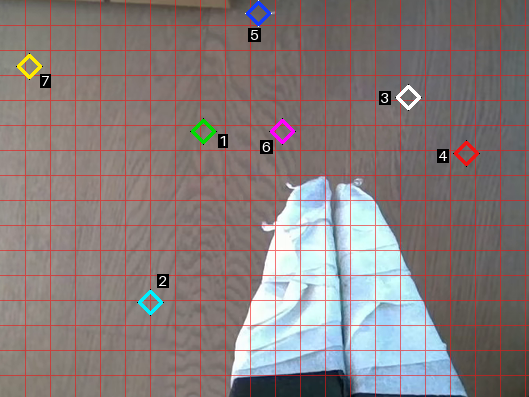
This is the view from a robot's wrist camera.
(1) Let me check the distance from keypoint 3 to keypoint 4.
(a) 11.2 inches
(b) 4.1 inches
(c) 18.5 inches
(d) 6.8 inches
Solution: (b) 4.1 inches
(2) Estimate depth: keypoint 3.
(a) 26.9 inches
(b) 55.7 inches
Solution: (a) 26.9 inches
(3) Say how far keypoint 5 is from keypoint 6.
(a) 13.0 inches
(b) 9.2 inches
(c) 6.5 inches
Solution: (c) 6.5 inches
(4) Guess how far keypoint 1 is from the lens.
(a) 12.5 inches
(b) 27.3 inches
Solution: (b) 27.3 inches
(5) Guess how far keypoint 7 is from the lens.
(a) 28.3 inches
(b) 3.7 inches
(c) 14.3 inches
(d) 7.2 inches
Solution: (a) 28.3 inches
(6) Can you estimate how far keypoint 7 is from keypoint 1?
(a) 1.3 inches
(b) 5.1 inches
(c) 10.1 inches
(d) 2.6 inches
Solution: (c) 10.1 inches
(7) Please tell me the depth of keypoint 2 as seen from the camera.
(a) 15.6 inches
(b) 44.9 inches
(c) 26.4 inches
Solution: (c) 26.4 inches
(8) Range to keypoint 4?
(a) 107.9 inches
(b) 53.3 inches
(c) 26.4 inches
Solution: (c) 26.4 inches
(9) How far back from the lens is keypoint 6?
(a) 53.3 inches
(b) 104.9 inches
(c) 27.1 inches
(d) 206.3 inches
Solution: (c) 27.1 inches
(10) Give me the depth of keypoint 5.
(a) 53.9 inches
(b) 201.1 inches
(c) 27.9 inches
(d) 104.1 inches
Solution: (c) 27.9 inches
